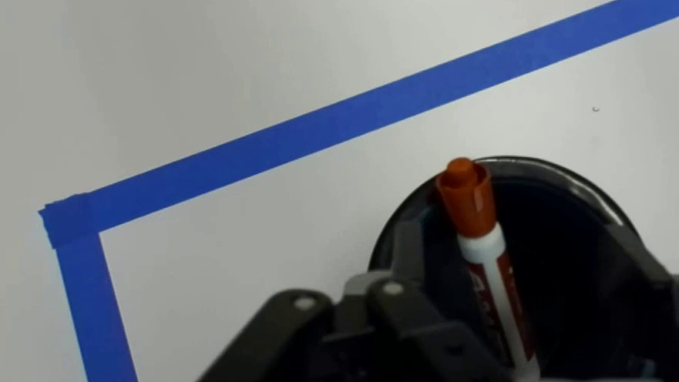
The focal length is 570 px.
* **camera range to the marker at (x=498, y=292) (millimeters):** 211
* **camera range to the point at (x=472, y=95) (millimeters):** 312
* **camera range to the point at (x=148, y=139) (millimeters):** 328
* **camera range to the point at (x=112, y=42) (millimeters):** 347
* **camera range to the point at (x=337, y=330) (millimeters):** 117
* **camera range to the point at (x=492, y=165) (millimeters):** 213
